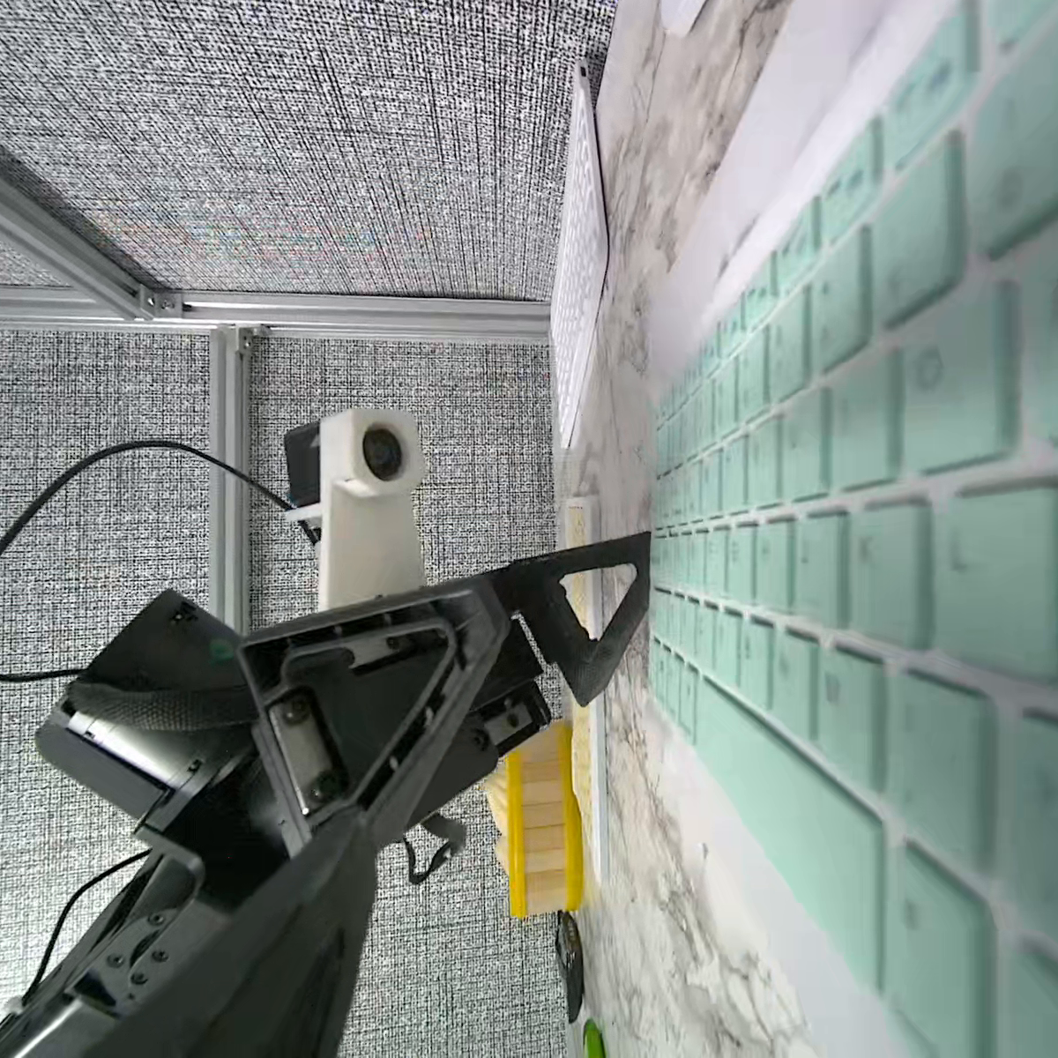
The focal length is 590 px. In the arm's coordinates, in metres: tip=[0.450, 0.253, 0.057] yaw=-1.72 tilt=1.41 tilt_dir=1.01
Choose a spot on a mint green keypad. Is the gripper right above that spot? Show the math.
Mint green keypad: pixel (1048, 145)
Where the gripper would land: (863, 827)
Offset right in the image ≈ 0.032 m
Offset up in the image ≈ 0.091 m
Image right, in the arm's axes = (cos(yaw), sin(yaw)) = (cos(-1.72), sin(-1.72)) = (-0.149, -0.989)
Image up, in the arm's axes = (-sin(yaw), cos(yaw)) = (0.989, -0.149)
Move = offset right × image right + offset up × image up = 0.032 × (-0.149, -0.989) + 0.091 × (0.989, -0.149) = (0.085, -0.045) m
New position = tip + move = (0.450, 0.253) + (0.085, -0.045) = (0.535, 0.208) m
Length of the move = √(0.085² + (-0.045)²) = 0.096 m
Lined up (within 0.02 m)? 0.096 ≥ 0.02, so no
